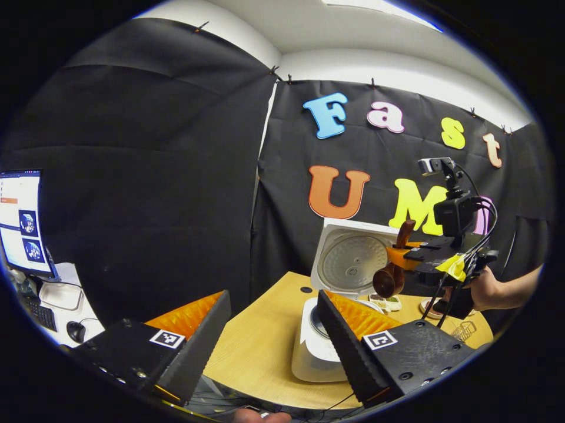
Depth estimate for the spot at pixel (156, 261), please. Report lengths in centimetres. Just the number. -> 61.2
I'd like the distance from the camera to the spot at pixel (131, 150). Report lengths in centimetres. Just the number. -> 45.4
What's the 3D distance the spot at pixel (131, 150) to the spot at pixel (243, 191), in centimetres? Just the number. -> 60.1
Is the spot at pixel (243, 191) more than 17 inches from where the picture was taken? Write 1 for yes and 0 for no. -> 1
